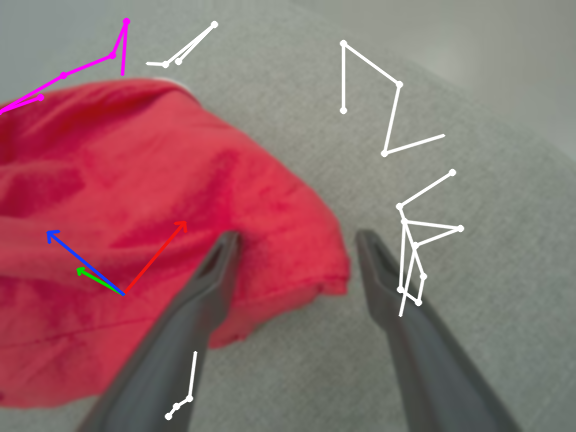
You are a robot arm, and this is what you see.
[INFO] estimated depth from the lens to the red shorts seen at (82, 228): 13.6 cm.
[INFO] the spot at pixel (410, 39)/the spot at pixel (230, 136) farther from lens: The spot at pixel (410, 39).
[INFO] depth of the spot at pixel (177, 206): 13.0 cm.
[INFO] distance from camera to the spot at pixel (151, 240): 13.1 cm.
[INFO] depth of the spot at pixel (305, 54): 16.0 cm.
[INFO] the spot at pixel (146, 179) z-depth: 13.7 cm.
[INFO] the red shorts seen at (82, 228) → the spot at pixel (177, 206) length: 4.9 cm.
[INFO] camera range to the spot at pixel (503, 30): 15.9 cm.
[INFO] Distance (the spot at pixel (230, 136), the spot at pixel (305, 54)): 6.8 cm.
